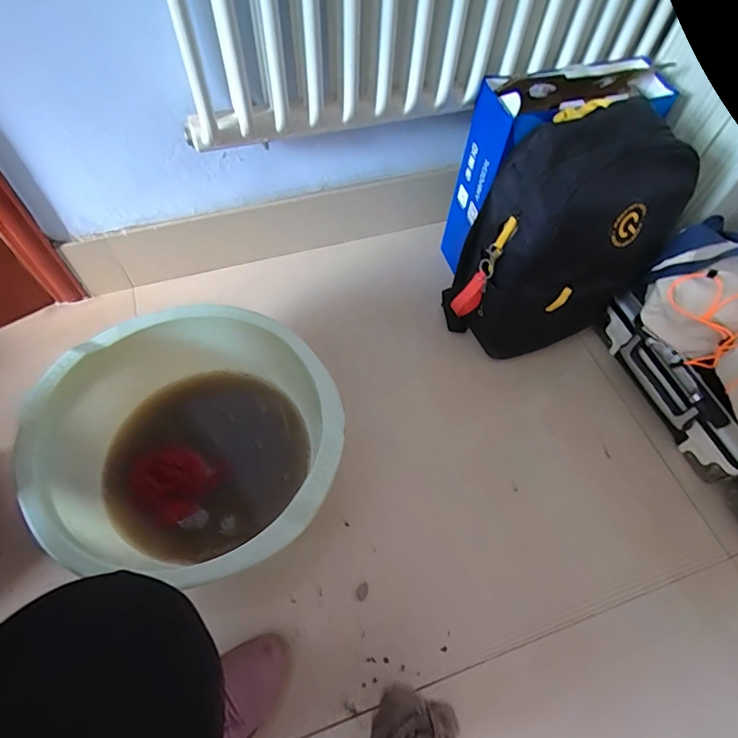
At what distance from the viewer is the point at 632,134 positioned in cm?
59.4

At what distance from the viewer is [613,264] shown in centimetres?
66.2

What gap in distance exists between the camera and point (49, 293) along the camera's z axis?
792mm

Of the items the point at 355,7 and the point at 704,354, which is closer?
the point at 355,7

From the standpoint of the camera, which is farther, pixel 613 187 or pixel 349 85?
pixel 349 85

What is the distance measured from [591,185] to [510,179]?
0.337ft

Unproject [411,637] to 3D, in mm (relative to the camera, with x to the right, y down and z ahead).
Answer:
(56, 357, 615)

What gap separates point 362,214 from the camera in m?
0.924

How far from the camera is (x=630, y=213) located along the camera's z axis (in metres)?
0.610

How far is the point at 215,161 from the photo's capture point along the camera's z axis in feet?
2.443

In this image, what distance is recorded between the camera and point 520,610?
2.107ft

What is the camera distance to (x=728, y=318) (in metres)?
0.611

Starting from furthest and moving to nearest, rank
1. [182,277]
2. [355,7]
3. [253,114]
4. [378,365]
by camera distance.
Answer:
1. [378,365]
2. [182,277]
3. [253,114]
4. [355,7]

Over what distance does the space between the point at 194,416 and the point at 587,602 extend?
0.616 m

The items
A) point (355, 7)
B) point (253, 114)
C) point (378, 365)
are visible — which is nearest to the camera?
point (355, 7)

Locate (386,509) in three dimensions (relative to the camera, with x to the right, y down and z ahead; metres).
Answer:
(0.028, 0.216, 0.712)

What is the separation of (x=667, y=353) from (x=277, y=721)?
2.429ft

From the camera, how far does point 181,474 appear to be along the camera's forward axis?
0.652 meters

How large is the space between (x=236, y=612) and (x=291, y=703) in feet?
0.420

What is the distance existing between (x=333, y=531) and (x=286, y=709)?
217 mm

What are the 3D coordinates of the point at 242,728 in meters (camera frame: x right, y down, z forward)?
(-0.142, 0.405, 0.521)

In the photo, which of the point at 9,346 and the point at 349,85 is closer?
the point at 349,85

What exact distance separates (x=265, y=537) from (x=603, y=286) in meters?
0.605
